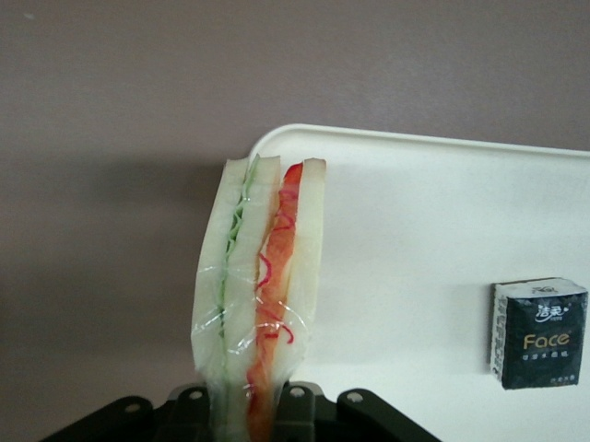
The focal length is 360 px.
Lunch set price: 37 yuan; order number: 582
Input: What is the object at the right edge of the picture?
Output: It is a small, dark pack with the word "Face" on it, which looks like a pack of tissues.
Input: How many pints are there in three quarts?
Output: There are six pints in three quarts.
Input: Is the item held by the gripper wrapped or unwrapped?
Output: Wrapped in clear plastic
Input: What's the distance from my viewpoint to the sandwich near (260,304)?
Output: 12.3 centimetres
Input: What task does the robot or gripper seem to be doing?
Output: Moving a sandwich to or from a tray
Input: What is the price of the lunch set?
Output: 37 yuan
